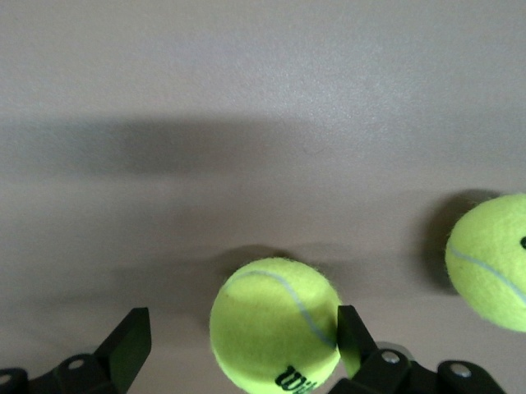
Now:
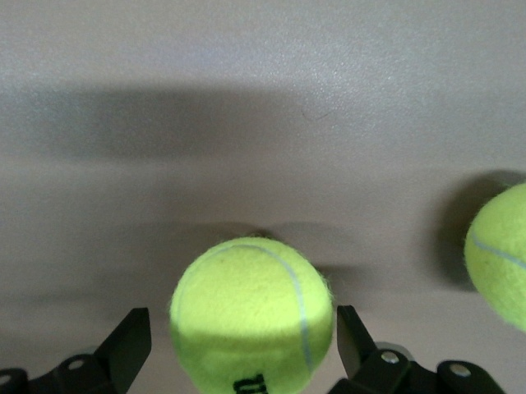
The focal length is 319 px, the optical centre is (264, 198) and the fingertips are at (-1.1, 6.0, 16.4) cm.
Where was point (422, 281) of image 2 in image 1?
[413, 287]
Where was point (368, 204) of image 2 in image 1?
[362, 222]
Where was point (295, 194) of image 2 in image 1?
[299, 215]
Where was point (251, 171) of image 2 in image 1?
[260, 197]
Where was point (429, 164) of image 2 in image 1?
[411, 187]
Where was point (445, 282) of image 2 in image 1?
[433, 288]
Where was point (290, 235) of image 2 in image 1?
[297, 251]
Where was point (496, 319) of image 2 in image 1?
[474, 316]
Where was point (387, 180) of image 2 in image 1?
[377, 202]
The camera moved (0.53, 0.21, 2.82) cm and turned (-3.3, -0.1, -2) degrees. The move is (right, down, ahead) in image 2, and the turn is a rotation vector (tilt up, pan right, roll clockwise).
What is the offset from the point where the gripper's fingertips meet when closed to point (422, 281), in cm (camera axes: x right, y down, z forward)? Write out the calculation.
Same point in image 1: (413, 287)
Lens distortion: small, but the shift is too small to rely on once the turn is undone
Estimated depth ≈ 16.8 cm
Right of the camera = (x - centre x) × depth / focal length = (422 - 264) × 16.8 / 319 = 8.3 cm
Down from the camera = (y - centre y) × depth / focal length = (281 - 198) × 16.8 / 319 = 4.4 cm
From the fingertips = (right, down, depth) - fingertips = (8.3, 4.4, 16.8) - (-1.1, 6.0, 16.4) = (9.4, -1.6, 0.4) cm
Between the fingers? no
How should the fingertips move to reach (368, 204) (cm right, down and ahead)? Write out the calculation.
Same point in image 1: (362, 222)
Lens distortion: small
With the camera's turn undone = (362, 222) rotated by (3.3, 0.1, 2) degrees = (362, 207)
Parallax in x = 362 - 368 = -6 px, too small to triangulate
Estimated depth ≈ 15.5 cm
Right of the camera = (x - centre x) × depth / focal length = (368 - 264) × 15.5 / 319 = 5.1 cm
Down from the camera = (y - centre y) × depth / focal length = (204 - 198) × 15.5 / 319 = 0.3 cm
From the fingertips = (right, down, depth) - fingertips = (5.1, 0.3, 15.5) - (-1.1, 6.0, 16.4) = (6.2, -5.7, -0.9) cm
Between the fingers? no
